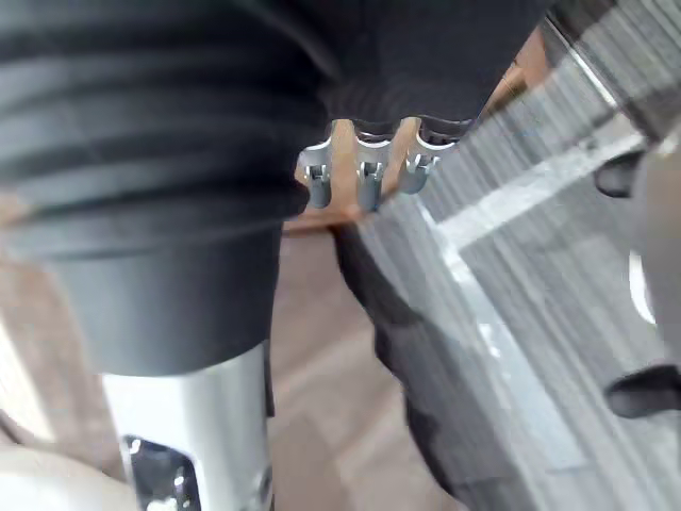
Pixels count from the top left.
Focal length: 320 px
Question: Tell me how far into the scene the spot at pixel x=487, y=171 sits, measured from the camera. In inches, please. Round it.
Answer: 23 in

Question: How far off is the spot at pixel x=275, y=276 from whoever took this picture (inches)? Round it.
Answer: 3 in

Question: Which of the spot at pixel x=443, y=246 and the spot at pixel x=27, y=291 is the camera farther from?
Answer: The spot at pixel x=443, y=246

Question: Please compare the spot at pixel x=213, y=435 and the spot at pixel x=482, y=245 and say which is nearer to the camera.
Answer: The spot at pixel x=213, y=435

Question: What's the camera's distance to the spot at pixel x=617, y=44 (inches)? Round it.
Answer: 18 in

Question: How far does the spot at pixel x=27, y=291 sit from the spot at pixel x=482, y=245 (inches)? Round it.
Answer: 26 in

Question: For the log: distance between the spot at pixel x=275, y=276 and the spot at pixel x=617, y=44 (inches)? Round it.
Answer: 26 in

